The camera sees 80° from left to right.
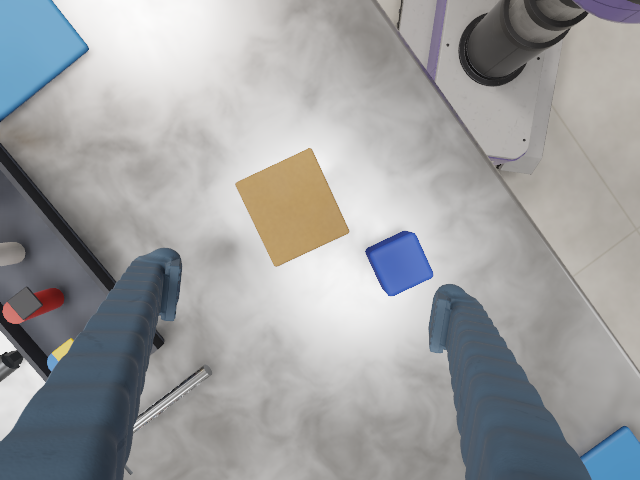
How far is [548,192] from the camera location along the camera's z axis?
1341 mm

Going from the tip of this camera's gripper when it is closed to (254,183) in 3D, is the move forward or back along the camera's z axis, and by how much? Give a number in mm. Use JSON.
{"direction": "forward", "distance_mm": 104}

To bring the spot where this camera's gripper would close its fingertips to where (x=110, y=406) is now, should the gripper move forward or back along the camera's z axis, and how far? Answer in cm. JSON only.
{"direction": "back", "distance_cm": 20.7}

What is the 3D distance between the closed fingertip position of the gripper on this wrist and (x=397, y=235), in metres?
0.20

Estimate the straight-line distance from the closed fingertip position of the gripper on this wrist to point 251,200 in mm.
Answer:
149

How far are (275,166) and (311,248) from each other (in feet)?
0.31

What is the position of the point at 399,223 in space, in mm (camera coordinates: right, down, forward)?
(100, -21, 483)

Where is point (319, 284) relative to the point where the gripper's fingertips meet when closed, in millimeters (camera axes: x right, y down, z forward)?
(9, 13, 187)

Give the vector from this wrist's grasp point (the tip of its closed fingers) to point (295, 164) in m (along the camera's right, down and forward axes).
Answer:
(-0.016, -0.123, 0.103)

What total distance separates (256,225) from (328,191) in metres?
0.08

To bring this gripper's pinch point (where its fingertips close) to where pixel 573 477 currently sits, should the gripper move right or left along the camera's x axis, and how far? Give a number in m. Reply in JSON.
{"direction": "right", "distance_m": 0.069}

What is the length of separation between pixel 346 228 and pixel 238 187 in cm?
12.2

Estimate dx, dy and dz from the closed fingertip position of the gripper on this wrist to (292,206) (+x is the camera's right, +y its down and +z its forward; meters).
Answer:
(-0.019, -0.079, 0.107)

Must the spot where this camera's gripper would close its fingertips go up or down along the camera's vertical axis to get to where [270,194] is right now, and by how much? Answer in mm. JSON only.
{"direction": "up", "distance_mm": 91}

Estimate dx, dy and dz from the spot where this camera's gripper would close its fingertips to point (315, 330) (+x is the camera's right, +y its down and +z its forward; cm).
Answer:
(0.4, 7.2, 19.2)

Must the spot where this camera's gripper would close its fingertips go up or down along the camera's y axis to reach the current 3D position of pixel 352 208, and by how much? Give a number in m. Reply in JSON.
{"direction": "up", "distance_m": 0.083}

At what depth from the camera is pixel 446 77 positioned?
106.7 cm

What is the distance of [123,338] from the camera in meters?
0.13

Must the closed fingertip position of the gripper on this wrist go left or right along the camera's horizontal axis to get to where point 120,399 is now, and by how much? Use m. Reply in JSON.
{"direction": "left", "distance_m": 0.041}

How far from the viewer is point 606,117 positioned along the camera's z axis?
4.343 ft
